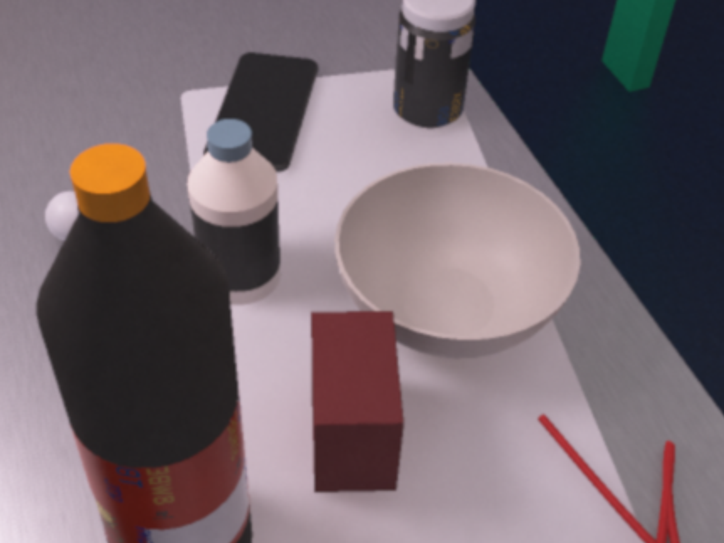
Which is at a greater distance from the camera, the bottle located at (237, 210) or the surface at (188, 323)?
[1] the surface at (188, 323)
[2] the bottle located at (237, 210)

[2]

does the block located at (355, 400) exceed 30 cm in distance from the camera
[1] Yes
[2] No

[1]

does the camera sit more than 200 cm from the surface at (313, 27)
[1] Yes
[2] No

[2]

